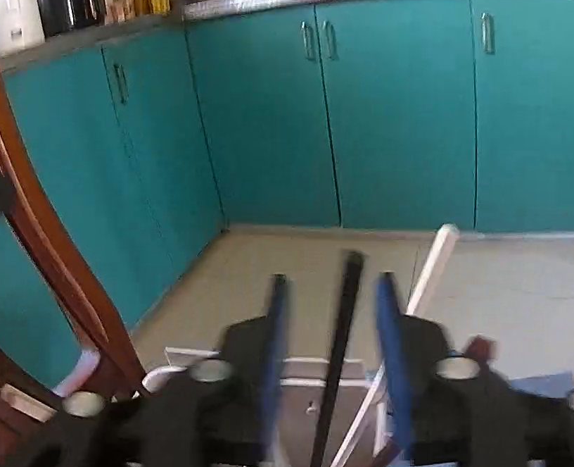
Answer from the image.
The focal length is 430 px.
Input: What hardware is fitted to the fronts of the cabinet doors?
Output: Slim metal handles.
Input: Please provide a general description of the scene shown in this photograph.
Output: A row of teal cabinets with metal handles extends across the background, above a plain beige surface. In front of them, a dark upright stick and a pale slanted stick stand near a light-rimmed container. Blurred dark shapes occupy the lower foreground.
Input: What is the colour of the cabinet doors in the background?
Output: The cabinet doors are teal.
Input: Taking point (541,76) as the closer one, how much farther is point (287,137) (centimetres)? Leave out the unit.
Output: 34.9
